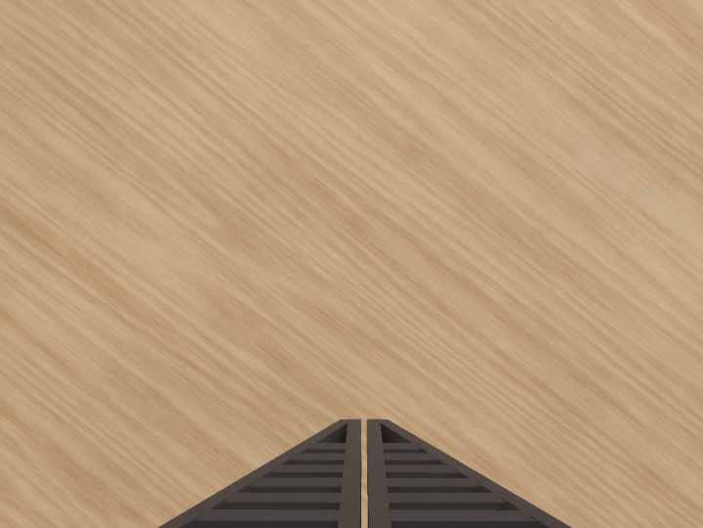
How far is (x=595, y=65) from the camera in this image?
0.595 ft

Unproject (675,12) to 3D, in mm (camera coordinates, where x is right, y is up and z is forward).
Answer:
(97, 75, 181)

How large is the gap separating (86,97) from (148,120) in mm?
20

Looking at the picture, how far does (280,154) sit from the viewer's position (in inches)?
7.20

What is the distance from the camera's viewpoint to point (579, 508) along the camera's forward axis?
0.617 feet

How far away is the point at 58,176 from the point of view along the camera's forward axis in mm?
183

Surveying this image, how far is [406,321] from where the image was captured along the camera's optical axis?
0.185m

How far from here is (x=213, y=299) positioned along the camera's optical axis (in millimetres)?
185

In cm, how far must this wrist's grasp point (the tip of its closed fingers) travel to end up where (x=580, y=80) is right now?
12.8

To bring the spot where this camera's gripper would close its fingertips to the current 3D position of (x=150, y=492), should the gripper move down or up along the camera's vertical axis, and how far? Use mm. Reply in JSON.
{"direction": "down", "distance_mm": 36}

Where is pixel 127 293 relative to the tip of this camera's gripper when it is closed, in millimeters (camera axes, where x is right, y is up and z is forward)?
(-71, 26, 66)

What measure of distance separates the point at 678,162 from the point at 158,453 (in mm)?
182

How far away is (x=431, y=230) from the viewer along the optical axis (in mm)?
184

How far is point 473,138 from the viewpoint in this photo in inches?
7.19

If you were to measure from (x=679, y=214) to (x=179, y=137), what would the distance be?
0.153 meters

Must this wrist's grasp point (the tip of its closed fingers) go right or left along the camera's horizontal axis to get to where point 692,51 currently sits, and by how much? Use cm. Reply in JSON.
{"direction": "right", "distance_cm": 10.0}

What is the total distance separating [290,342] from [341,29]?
0.095m

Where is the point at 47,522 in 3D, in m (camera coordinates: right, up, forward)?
(-0.095, -0.081, 0.189)

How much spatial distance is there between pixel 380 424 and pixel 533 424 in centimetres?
9.1

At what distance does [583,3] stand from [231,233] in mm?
126

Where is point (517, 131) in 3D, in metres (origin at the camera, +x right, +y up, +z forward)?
(0.050, 0.040, 0.182)

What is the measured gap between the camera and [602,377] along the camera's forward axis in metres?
0.186
